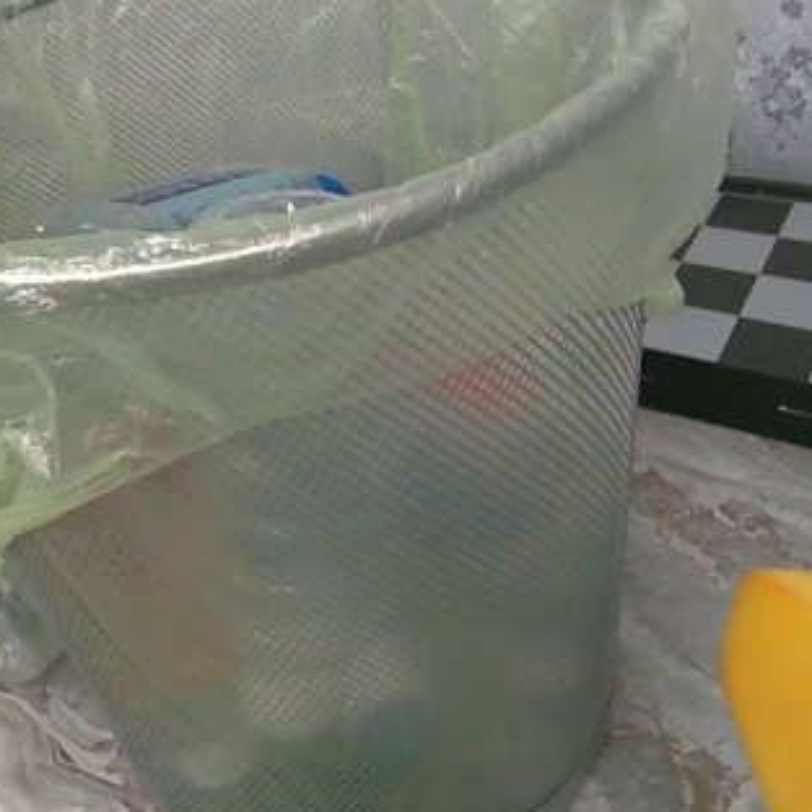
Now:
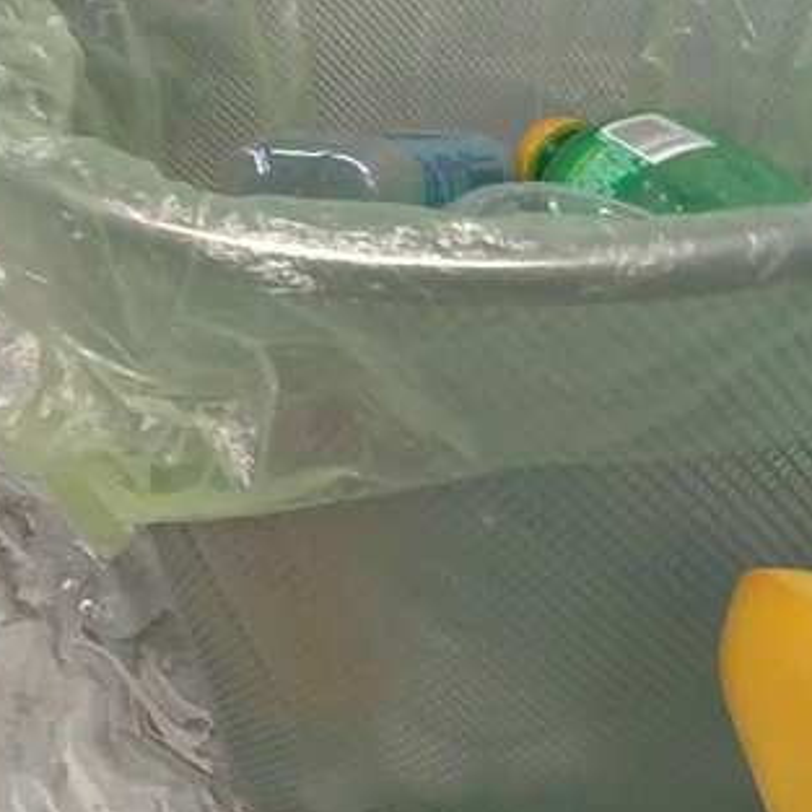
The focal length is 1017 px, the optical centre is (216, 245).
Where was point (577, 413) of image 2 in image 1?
[284, 371]
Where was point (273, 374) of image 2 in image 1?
[49, 382]
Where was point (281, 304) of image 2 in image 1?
[35, 323]
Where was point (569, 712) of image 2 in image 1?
[369, 632]
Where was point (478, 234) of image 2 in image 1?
[166, 244]
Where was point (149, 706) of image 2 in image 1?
[59, 739]
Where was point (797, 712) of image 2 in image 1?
on the gripper
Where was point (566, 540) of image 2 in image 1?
[316, 480]
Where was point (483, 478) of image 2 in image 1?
[234, 438]
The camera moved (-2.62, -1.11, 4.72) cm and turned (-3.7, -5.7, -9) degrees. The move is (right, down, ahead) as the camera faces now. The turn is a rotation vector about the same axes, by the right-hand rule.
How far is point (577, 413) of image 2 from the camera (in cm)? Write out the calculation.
Match in image 1: (284, 371)
Lens distortion: small
Corrected for the turn = (284, 371) rotated by (3.7, 5.7, 9) degrees = (370, 323)
Shift in x = 370 - 577 = -207 px
Pixels from centre = 370 - 216 = 154 px
Depth = (focal length * move right - pixels from centre * move ahead) / shift = (1017 * (-2.62) - 154 * 4.72) / (-207) = (-2664.54 - 726.88) / (-207) = -3391.42 / (-207) = 16.4 cm
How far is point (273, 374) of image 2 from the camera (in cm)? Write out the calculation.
Match in image 1: (49, 382)
Lens distortion: small
Corrected for the turn = (49, 382) rotated by (3.7, 5.7, 9) degrees = (138, 295)
Shift in x = 138 - 273 = -135 px
Pixels from centre = 138 - 216 = -78 px
Depth = (focal length * move right - pixels from centre * move ahead) / shift = (1017 * (-2.62) - (-78) * 4.72) / (-135) = (-2664.54 - (-368.16)) / (-135) = -2296.38 / (-135) = 17.0 cm
